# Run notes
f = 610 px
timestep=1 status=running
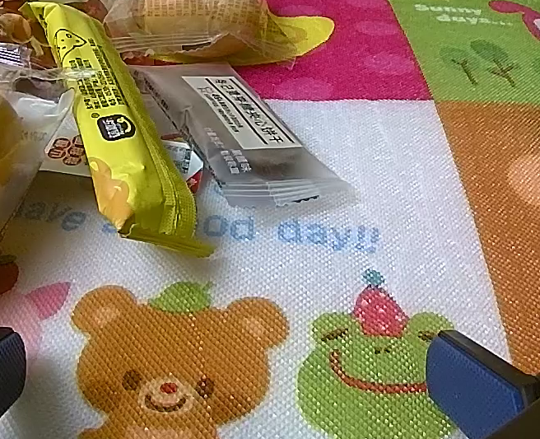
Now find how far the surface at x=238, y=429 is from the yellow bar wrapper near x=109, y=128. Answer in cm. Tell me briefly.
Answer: Roughly 9.4 cm.
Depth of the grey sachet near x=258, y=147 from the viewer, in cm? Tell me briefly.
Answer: 20.5 cm, roughly.
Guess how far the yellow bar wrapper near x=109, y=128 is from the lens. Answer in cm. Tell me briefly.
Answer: Around 17.7 cm.
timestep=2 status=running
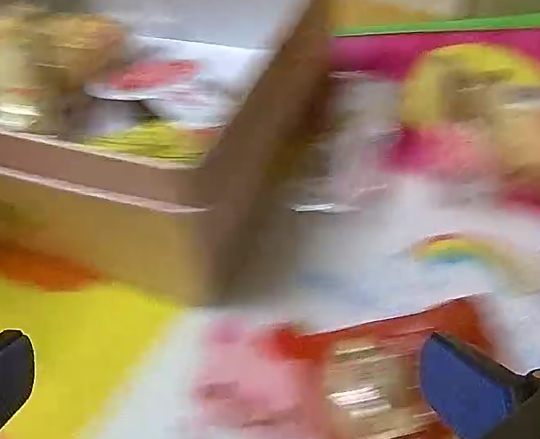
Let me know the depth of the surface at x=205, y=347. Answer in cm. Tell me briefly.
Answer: Roughly 22.5 cm.
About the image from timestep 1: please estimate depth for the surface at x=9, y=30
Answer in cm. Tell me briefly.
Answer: Close to 22.1 cm.
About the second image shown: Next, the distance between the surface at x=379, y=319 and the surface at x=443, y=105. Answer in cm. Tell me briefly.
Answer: Roughly 14.4 cm.
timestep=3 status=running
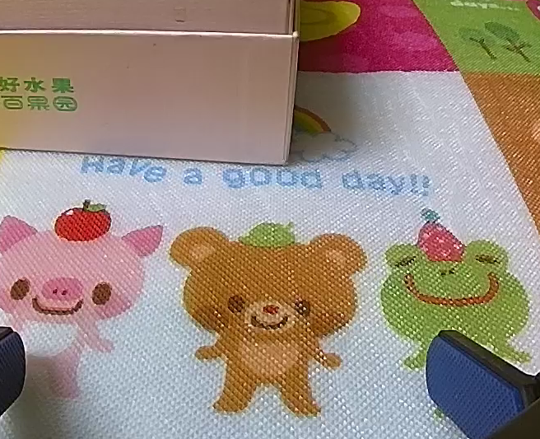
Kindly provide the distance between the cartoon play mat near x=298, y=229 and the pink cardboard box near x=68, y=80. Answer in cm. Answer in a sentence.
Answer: That's roughly 9.1 cm.
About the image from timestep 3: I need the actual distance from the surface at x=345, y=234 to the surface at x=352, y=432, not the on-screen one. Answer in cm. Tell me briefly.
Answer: Approximately 7.1 cm.
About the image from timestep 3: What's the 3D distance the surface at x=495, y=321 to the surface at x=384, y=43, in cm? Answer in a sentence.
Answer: It comes to 17.8 cm.
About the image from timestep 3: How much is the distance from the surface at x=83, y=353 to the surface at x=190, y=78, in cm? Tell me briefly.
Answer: Best guess: 9.4 cm.
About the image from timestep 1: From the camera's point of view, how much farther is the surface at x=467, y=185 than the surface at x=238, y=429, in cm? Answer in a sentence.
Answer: Depth difference is 6.9 cm.
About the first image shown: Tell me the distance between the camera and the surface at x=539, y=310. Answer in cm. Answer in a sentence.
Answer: It's roughly 16.6 cm from the lens.
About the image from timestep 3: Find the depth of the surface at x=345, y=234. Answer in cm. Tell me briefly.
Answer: 19.4 cm.
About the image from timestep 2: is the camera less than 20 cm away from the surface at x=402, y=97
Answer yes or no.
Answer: no
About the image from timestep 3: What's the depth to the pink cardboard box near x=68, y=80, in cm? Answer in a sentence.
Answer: Its depth is about 19.6 cm.
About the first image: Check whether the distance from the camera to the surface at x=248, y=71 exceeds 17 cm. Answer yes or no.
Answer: yes
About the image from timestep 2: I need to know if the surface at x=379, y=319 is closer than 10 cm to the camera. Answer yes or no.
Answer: no
